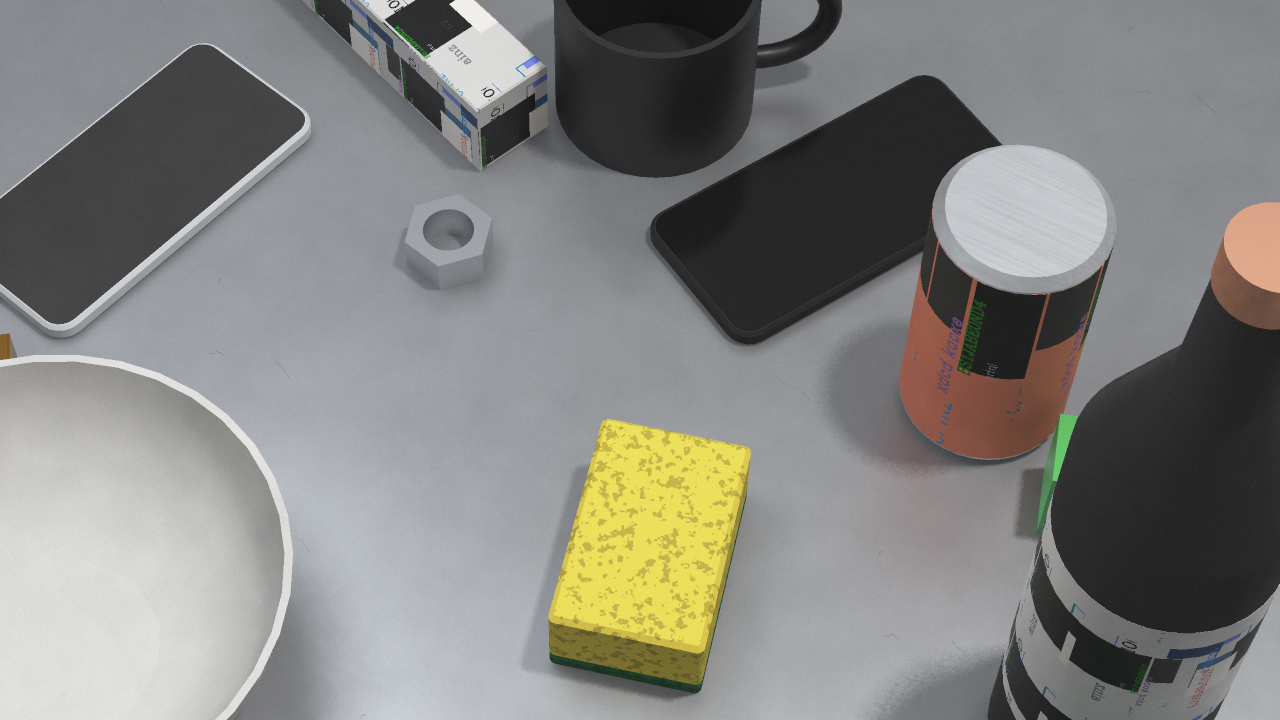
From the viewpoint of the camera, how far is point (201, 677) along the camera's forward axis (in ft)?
3.010

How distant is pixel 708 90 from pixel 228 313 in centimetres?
21.4

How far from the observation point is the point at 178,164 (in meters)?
1.049

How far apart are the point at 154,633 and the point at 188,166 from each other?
0.214 m

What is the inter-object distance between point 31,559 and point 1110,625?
40.9 cm

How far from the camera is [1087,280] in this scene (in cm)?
89.3

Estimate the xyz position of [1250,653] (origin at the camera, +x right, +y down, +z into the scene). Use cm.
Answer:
(22.8, 11.0, 94.3)

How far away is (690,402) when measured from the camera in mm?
999

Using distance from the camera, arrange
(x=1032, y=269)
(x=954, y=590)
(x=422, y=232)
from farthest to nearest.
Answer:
(x=422, y=232) > (x=954, y=590) > (x=1032, y=269)

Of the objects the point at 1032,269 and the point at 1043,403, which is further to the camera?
the point at 1043,403

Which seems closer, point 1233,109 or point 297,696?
point 297,696

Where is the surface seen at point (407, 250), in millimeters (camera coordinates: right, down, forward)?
(-94, -44, 1022)

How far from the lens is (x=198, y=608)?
93.6cm

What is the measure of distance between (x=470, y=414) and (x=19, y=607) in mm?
187

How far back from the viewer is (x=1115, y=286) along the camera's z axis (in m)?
1.034

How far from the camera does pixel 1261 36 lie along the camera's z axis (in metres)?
1.108

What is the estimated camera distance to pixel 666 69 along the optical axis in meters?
1.001
